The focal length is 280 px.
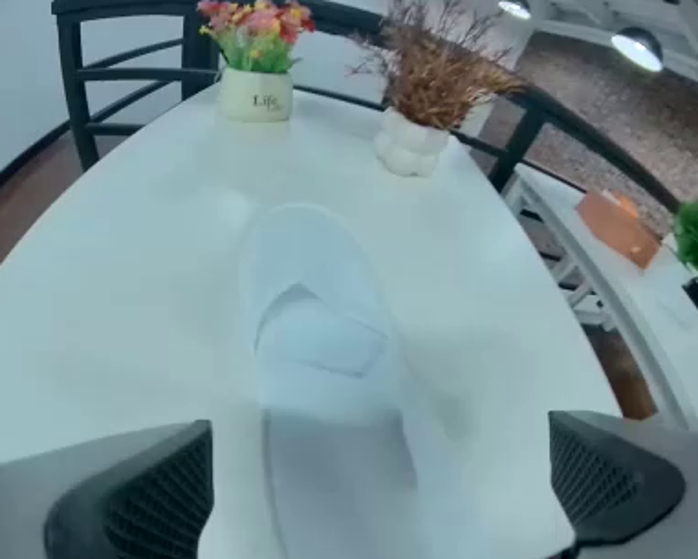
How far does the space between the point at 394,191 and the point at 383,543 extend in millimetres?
379

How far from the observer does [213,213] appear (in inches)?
10.31

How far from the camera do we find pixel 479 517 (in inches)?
5.17

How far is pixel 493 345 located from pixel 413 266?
0.364ft

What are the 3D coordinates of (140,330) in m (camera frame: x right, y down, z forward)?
(-0.146, 0.034, 0.169)

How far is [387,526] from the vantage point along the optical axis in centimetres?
12.4

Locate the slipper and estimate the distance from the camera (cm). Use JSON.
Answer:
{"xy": [336, 446], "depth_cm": 15.2}

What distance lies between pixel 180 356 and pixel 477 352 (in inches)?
9.07

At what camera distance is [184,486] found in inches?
3.00

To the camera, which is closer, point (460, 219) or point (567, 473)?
point (567, 473)

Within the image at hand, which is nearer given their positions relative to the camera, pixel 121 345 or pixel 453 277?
pixel 121 345

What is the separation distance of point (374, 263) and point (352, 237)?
0.039m

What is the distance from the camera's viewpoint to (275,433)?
0.492ft

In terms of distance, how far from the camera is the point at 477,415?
0.181 meters

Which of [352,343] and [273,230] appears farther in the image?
[273,230]

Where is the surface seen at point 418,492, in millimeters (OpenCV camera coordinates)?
(40, 131, 140)

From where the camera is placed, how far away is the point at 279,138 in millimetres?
409

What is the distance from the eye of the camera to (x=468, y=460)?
0.515 feet
